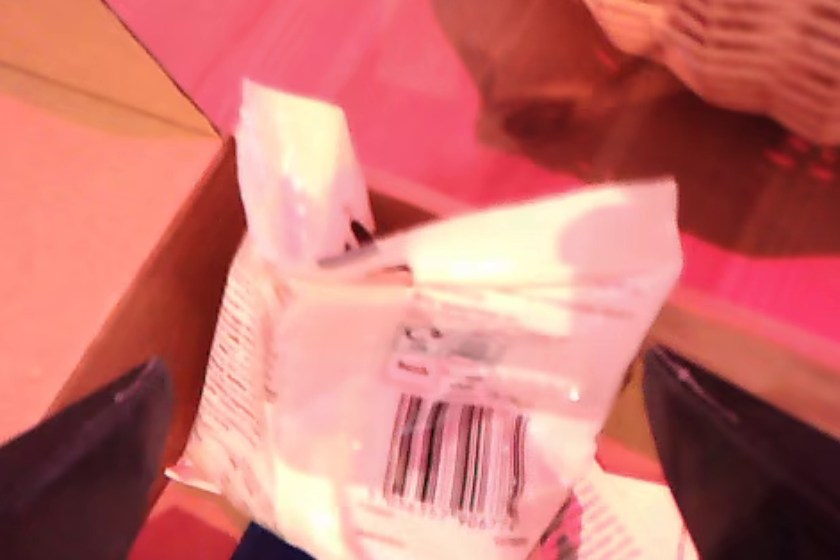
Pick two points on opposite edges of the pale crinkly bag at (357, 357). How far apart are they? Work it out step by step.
Physical size: about 8.7 cm
Edges: (218, 325), (605, 416)
Apparent size = sqrt((605 - 218)^2 + (416 - 325)^2) = 398 px
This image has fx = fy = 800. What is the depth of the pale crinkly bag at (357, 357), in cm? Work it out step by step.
Distance = focal length * physical size / apparent size = 800 * 8.7 / 398 = 17.5 cm
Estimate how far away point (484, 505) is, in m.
0.164
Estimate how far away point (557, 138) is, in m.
0.260
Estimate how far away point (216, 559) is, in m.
0.223
